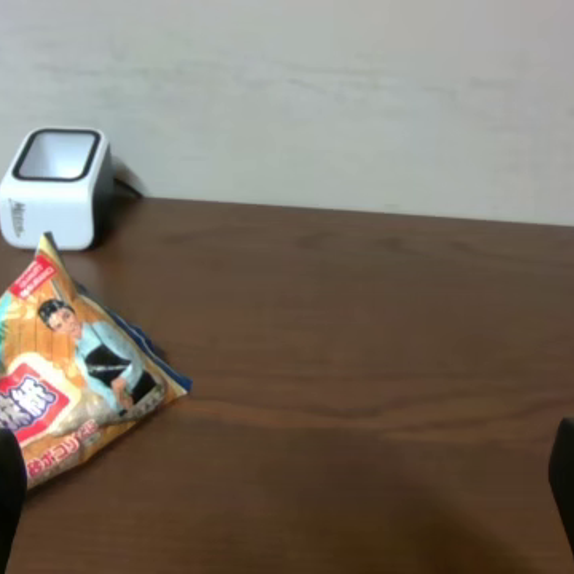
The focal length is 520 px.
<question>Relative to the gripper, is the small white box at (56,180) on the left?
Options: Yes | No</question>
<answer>Yes</answer>
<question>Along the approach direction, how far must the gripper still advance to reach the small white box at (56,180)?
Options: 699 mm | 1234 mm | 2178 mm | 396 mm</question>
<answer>396 mm</answer>
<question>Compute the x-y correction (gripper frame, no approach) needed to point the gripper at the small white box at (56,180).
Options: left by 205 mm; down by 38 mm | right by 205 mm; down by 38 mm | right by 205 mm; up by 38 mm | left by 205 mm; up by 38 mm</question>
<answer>left by 205 mm; down by 38 mm</answer>
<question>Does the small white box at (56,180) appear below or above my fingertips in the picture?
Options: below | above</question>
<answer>above</answer>
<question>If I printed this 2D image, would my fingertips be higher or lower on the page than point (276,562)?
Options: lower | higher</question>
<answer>higher</answer>
